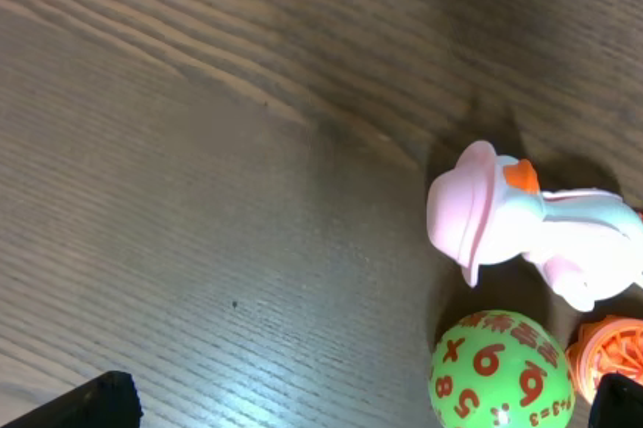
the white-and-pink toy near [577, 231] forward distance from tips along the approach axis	12.4 centimetres
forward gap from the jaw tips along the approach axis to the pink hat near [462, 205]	12.9 centimetres
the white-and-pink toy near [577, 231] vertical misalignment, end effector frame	down: 2.4 centimetres
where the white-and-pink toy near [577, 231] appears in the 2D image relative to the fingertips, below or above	above
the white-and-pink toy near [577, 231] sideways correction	right: 10.1 centimetres
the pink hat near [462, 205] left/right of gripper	right
